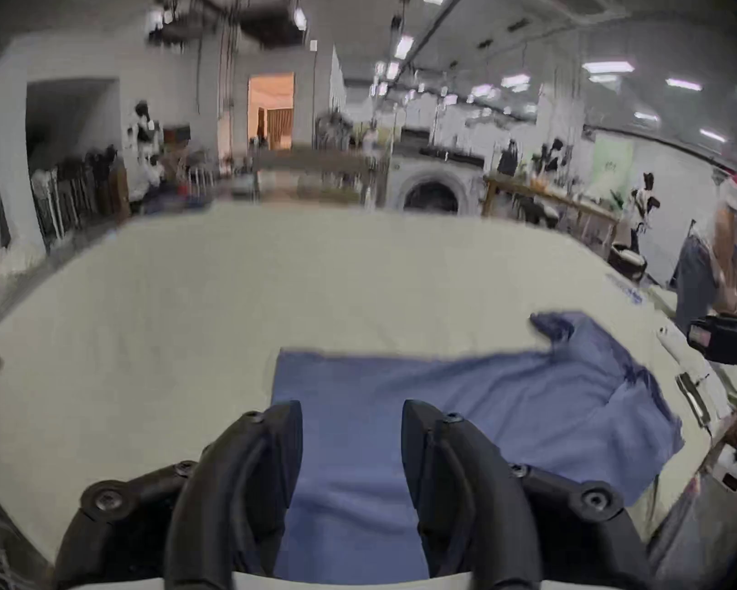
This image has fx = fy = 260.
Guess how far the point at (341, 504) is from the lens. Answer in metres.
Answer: Approx. 0.191 metres
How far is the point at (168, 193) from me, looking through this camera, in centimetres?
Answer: Approx. 262.4 centimetres
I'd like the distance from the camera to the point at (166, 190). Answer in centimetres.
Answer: Approx. 258.4 centimetres
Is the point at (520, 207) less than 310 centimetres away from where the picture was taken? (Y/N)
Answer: N
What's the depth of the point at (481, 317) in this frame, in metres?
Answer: Approx. 0.459 metres
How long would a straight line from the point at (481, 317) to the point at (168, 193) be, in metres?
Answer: Approx. 3.874 metres
